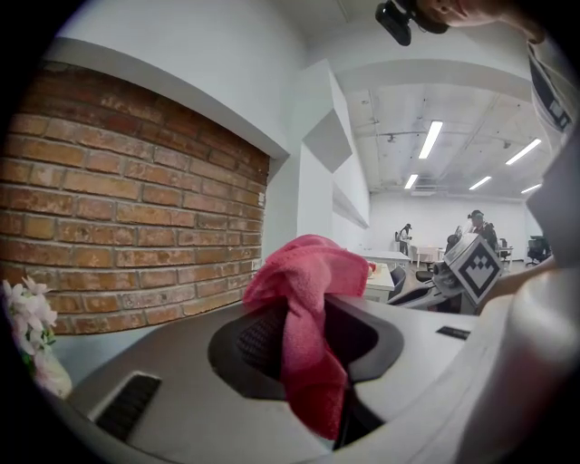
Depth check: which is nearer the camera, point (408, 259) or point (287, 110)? point (287, 110)
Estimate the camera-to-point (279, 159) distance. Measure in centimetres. 60.8 cm
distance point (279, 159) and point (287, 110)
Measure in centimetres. 26.1 cm
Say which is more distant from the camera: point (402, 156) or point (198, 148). point (402, 156)
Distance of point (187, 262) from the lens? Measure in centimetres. 34.7 cm
